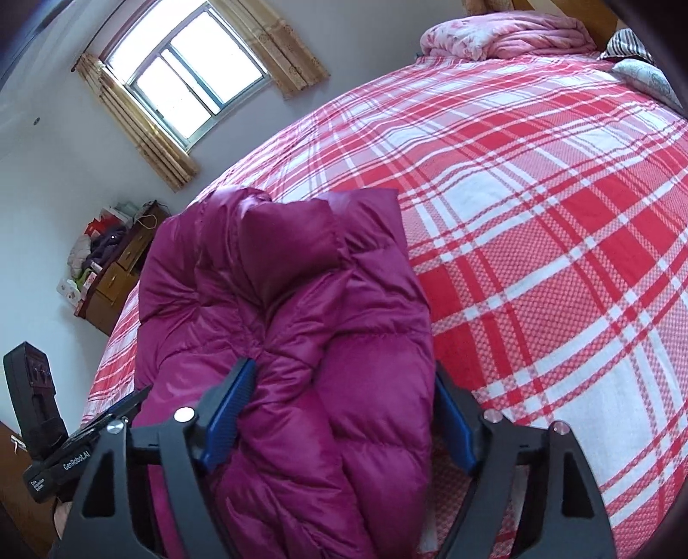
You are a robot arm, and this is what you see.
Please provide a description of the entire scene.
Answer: The view is of a bedroom with a large bed covered in red and white plaid fabric, with a folded pink quilt and pillows at the far end. A purple quilted garment lies between the jaws of a black gripper in the foreground. In the background, a window with tan curtains and a wooden piece of furniture piled with assorted items are visible against pale walls.
Is the red plaid bed at (538, 224) nearer the camera than the surface at (401, 132), or is it the reverse?
Answer: The red plaid bed at (538, 224).
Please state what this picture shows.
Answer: A gripper with blue-padded jaws is positioned around a purple puffy garment beside a bed with a red and white plaid cover.
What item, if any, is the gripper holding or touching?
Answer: A purple puffy garment
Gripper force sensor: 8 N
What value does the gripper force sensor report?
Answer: 8 N
